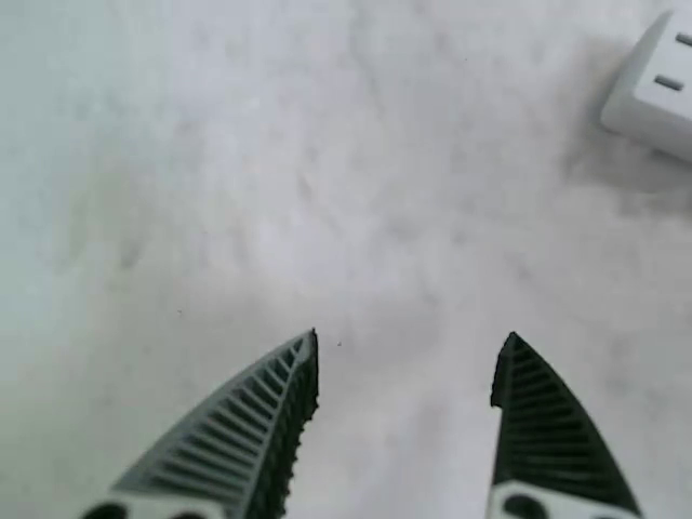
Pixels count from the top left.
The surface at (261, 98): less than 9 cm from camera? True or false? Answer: false
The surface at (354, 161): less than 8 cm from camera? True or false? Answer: false
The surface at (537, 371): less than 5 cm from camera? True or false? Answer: false
